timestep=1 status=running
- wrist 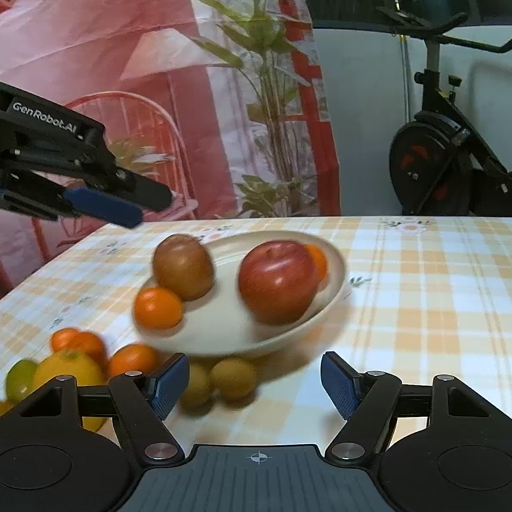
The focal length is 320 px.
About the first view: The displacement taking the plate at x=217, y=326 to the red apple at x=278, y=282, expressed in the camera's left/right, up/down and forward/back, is 47 mm to the right, 37 mm up and 51 mm back.
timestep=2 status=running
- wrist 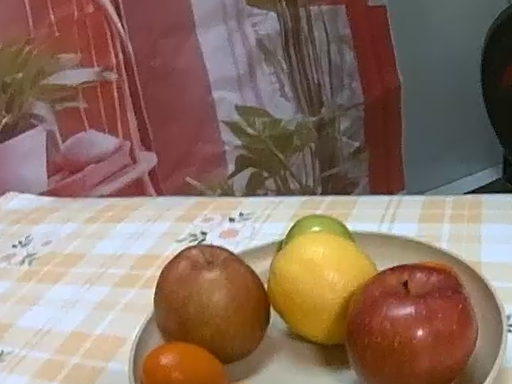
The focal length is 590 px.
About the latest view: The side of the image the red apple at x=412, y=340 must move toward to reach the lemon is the left.
